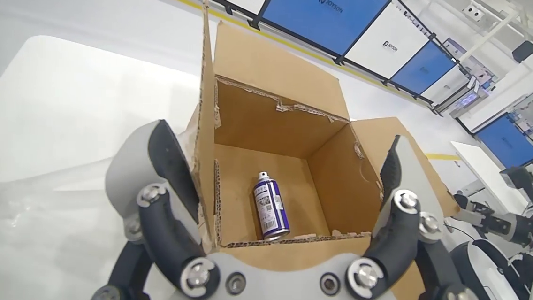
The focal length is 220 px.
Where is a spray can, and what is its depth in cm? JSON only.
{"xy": [266, 193], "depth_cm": 38.2}
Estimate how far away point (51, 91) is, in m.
0.337
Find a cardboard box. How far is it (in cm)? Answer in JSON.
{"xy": [270, 111], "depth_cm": 39.9}
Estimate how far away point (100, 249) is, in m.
0.262
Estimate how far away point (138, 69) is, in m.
0.461
